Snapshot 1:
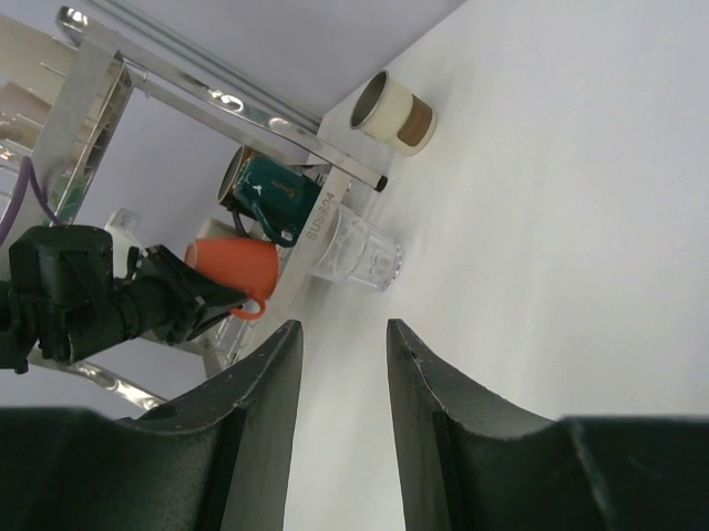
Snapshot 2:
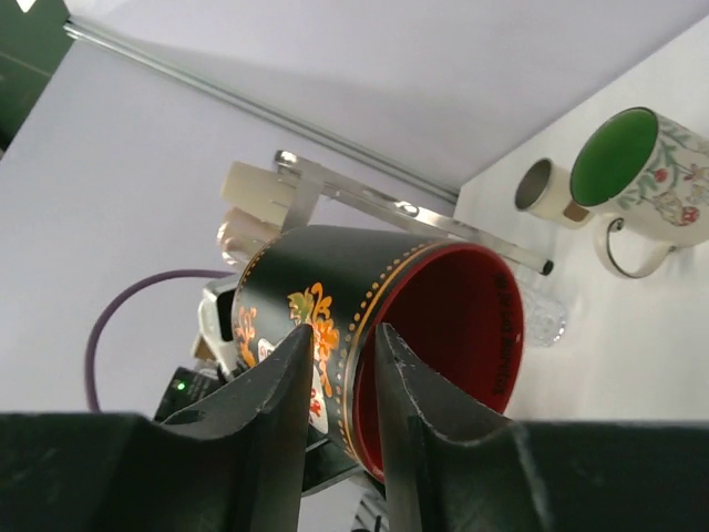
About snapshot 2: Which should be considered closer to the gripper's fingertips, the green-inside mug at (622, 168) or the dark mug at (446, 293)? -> the dark mug
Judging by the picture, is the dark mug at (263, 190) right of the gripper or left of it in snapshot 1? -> left
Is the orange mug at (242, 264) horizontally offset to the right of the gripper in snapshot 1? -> no
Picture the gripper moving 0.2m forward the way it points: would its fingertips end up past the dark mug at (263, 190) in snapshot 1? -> no
